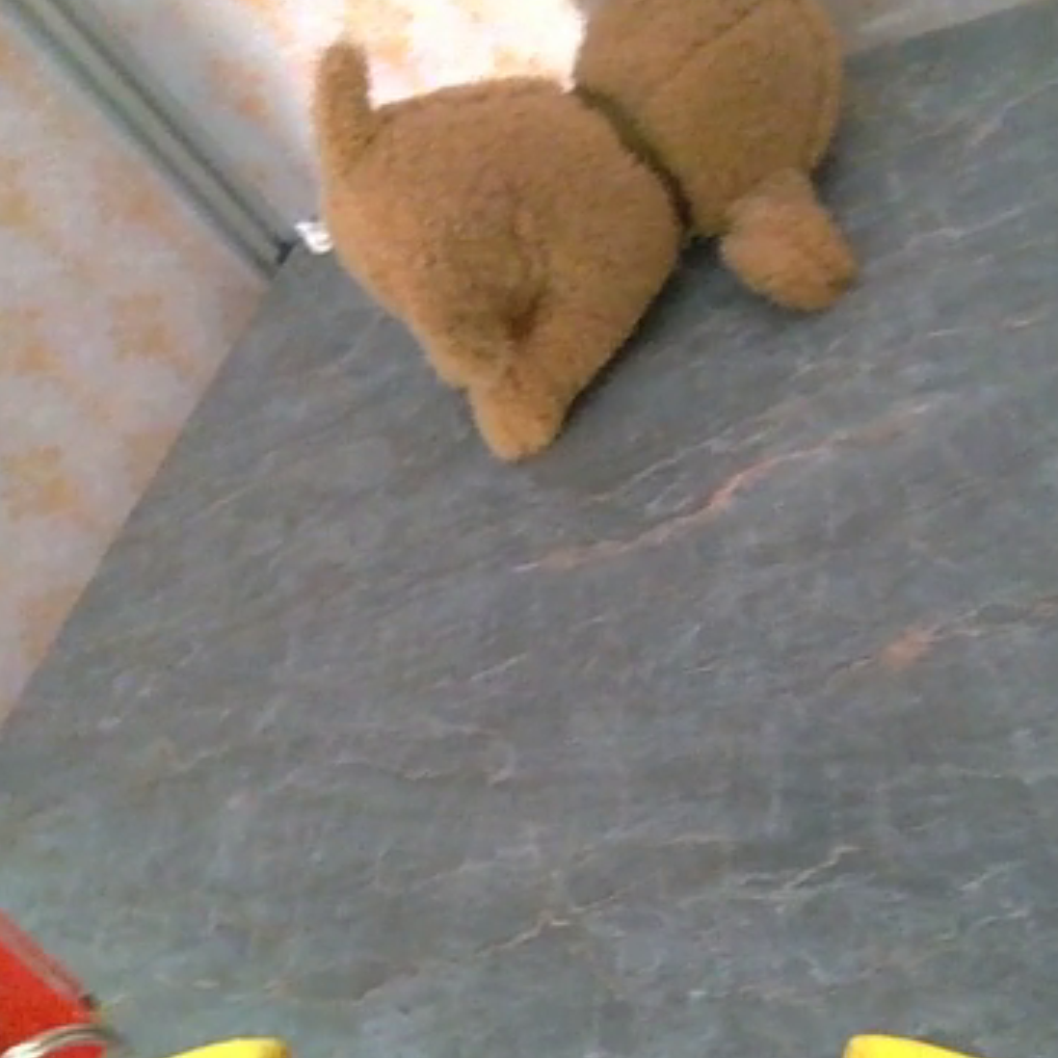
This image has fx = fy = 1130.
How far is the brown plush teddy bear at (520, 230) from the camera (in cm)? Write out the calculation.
Actual span ≈ 20.5 cm
Opposite edges: (350, 268), (811, 168)
Span in the image = √((811 − 350)² + (268 − 168)²) = 472 px
Depth = focal length × actual span / span in the image = 1130 × 20.5 / 472 = 49.1 cm
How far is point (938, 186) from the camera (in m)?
0.48
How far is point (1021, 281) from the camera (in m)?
0.42
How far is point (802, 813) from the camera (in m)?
0.36
